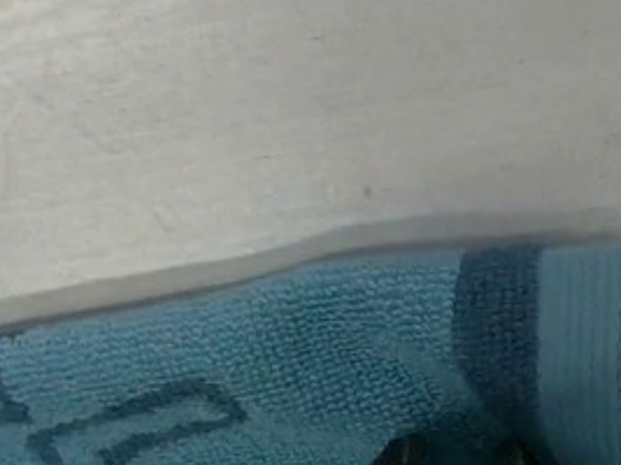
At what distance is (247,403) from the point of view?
0.149m

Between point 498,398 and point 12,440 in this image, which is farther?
point 12,440

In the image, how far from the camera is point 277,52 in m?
0.142

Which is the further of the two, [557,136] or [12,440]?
[12,440]

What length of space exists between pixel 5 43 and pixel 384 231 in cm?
6.5

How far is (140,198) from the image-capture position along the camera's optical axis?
0.512 feet

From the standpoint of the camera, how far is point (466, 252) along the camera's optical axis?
0.469 ft

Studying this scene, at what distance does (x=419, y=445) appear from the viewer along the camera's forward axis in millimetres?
136

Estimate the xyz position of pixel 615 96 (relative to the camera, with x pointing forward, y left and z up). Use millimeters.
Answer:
(130, -44, 20)

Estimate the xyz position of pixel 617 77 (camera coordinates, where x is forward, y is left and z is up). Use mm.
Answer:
(129, -44, 22)

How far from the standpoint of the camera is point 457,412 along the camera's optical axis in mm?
137

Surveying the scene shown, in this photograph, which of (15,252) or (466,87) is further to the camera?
(15,252)

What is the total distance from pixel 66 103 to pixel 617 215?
0.087 meters

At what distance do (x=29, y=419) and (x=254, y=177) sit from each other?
0.058 metres

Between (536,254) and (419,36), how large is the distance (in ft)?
0.117

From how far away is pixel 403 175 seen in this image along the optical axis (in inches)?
5.61

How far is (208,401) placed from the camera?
151mm

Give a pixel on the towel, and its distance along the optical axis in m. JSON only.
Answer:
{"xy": [170, 456], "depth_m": 0.158}
